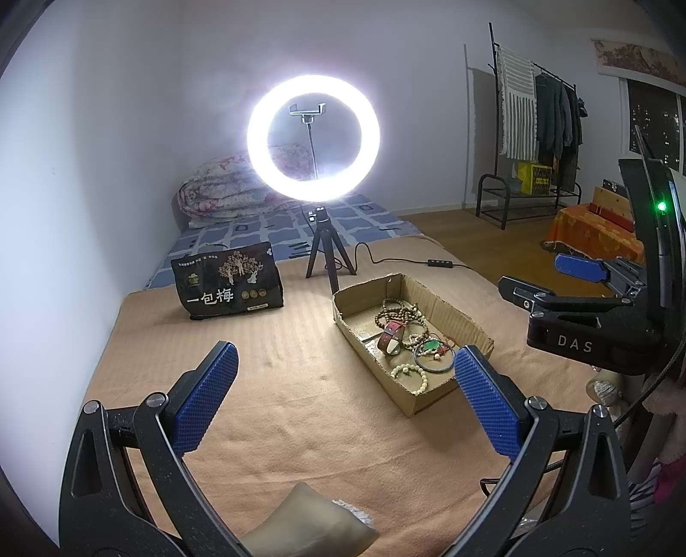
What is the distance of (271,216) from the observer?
1209 millimetres

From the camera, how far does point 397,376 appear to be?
374 millimetres

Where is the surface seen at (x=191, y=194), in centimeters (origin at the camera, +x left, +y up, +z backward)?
(72.0, 35.8, -106.1)

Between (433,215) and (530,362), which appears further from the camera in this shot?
(433,215)

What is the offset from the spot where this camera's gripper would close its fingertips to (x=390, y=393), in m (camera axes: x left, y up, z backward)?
(-0.066, -0.140, -0.212)

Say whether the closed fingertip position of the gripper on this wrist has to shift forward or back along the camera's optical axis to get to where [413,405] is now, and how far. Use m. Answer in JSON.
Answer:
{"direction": "forward", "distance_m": 0.165}

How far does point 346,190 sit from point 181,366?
47.9 centimetres

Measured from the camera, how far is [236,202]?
1172 millimetres

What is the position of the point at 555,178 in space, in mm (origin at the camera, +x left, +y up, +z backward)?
(-1995, 867, -1784)

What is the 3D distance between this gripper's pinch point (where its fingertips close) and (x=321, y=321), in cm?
39.7

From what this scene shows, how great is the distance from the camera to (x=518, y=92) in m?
1.361

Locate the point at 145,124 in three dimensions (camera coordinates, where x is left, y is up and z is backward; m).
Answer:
(0.814, 0.598, -0.726)

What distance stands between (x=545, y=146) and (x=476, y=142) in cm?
67.7

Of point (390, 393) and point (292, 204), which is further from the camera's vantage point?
point (292, 204)

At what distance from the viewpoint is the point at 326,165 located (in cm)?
49.9

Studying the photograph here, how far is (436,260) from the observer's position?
27.00 inches

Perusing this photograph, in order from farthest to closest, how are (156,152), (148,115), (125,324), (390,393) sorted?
(156,152)
(148,115)
(125,324)
(390,393)

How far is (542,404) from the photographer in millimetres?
63

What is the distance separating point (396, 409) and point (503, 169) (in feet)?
8.345

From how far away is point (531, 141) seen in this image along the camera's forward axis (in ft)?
5.183

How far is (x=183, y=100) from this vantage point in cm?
113.8

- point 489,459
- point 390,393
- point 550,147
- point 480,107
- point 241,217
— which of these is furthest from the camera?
point 480,107

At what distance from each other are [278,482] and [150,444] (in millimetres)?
291

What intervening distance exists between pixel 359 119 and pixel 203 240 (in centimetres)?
85.9

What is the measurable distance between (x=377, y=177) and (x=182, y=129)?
139.0cm

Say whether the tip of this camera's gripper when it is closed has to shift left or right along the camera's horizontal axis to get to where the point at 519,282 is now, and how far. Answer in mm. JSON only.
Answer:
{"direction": "right", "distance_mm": 124}

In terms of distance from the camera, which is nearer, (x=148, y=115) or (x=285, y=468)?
(x=285, y=468)
